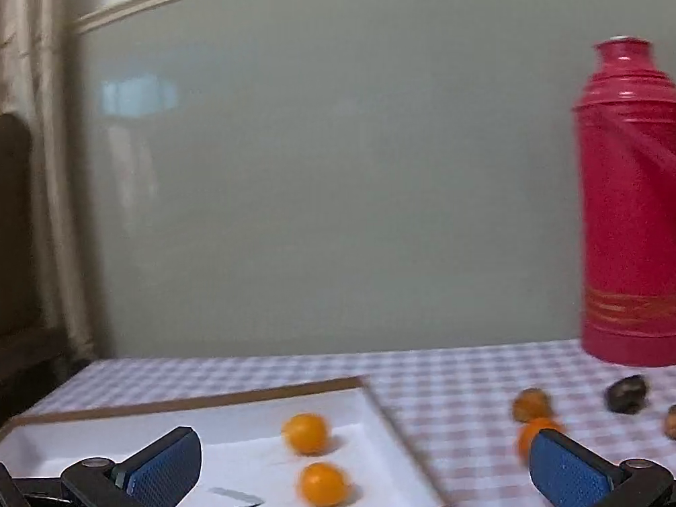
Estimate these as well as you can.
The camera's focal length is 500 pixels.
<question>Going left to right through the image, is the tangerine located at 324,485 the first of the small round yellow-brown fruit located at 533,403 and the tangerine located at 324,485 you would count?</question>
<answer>yes</answer>
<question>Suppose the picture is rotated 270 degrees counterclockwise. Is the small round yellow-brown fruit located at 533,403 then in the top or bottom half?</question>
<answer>bottom</answer>
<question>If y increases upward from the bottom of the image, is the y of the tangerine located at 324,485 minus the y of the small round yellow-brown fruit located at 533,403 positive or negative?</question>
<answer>negative</answer>
